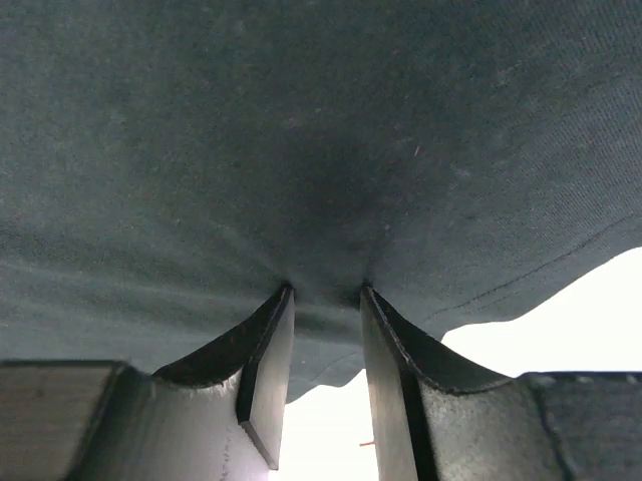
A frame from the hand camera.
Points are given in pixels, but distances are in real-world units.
[request] I'm wondering how far pixel (215, 15) is from pixel (470, 182).
[reply] ~7.1 centimeters
[request] Quick one: depth of pixel (174, 30)?
[reply] ~6.7 centimeters
[request] please estimate depth for pixel (389, 89)
[reply] ~7.9 centimeters
[request] If I drew a straight line from pixel (212, 83) to pixel (269, 311), how long would it be?
[reply] ~6.2 centimeters
[request] Tell me the distance between pixel (389, 89) and pixel (171, 191).
[reply] ~6.1 centimeters
